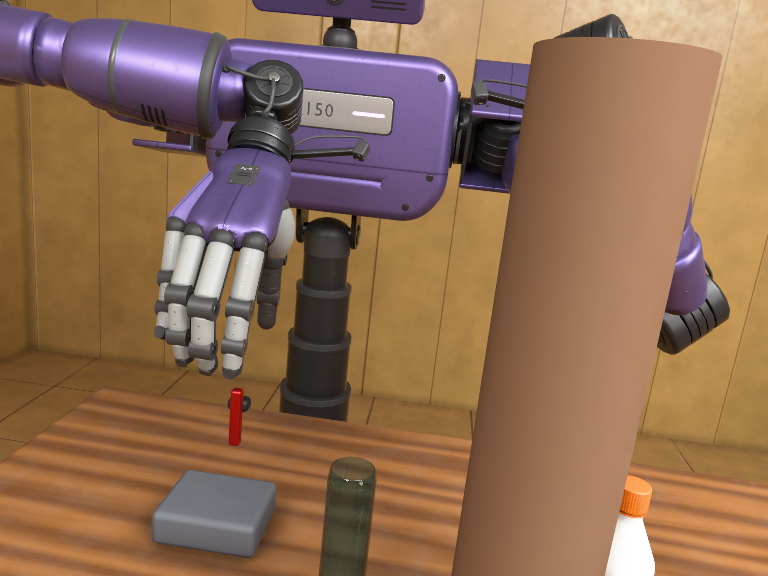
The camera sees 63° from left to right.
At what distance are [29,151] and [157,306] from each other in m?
2.554

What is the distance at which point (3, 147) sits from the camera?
2.715 m

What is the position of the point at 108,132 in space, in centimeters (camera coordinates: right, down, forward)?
(-121.3, -68.5, 277.6)

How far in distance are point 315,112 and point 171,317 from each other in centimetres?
65.3

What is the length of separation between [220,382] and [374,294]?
0.830m

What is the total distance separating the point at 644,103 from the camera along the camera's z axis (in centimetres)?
37.2

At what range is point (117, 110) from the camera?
867 millimetres

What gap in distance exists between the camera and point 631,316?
1.338 feet

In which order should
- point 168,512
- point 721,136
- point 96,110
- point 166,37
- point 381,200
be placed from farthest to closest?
point 96,110 → point 721,136 → point 381,200 → point 166,37 → point 168,512

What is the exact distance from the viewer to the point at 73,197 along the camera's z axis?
2.866m

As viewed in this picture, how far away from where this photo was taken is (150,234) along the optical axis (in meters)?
2.871

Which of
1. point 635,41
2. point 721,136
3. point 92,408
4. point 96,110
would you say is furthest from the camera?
point 96,110

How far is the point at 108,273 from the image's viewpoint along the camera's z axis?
9.641 feet

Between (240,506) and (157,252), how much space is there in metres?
2.365

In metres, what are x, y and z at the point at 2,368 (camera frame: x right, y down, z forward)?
(-1.710, 0.361, 2.827)

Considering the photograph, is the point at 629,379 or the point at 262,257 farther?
the point at 262,257

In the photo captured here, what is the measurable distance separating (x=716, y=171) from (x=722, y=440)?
3.934 ft

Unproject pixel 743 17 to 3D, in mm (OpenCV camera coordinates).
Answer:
(1375, -1034, 2412)

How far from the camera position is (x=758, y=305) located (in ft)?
8.750

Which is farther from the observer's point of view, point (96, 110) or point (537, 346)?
point (96, 110)

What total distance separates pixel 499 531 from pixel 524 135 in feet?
0.933

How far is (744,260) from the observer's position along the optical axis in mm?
2628

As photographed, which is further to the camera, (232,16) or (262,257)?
(232,16)
